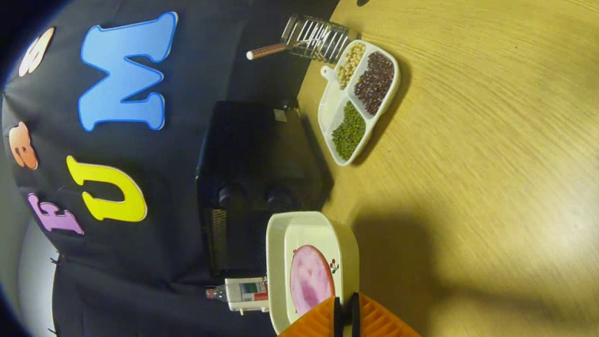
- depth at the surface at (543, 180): 8.4 cm
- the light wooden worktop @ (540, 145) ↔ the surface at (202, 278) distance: 107.3 cm
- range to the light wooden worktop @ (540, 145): 8.7 cm
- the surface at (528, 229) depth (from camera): 8.8 cm
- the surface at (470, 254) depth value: 12.5 cm
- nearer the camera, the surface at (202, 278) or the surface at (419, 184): The surface at (419, 184)
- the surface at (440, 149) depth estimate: 16.6 cm
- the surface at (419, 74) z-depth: 19.2 cm
